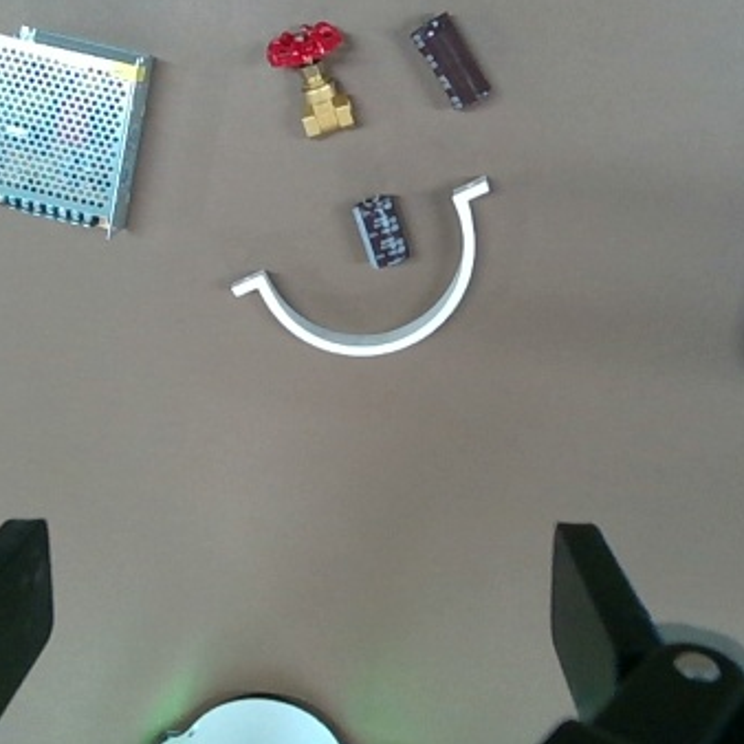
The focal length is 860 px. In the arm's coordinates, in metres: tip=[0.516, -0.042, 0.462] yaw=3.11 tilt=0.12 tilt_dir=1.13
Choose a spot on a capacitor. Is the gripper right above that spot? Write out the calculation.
Capacitor: at (386, 232)
Going straight down, the gripper lands at: (370, 211)
Gap right in the image ≈ 0.011 m
Gap up in the image ≈ -0.015 m
Image right, in the arm's axes = (cos(yaw), sin(yaw)) = (cos(3.11), sin(3.11)) = (-1.000, 0.032)
Image up, in the arm's axes = (-sin(yaw), cos(yaw)) = (-0.032, -1.000)
Move = gap right × image right + gap up × image up = 0.011 × (-1.000, 0.032) + (-0.015) × (-0.032, -1.000) = (-0.011, 0.015) m
Target = tip + move = (0.516, -0.042) + (-0.011, 0.015) = (0.505, -0.027) m
Distance to move = √((-0.011)² + 0.015²) = 0.019 m
Lined up (within 0.02 m)? 0.019 < 0.02, so yes
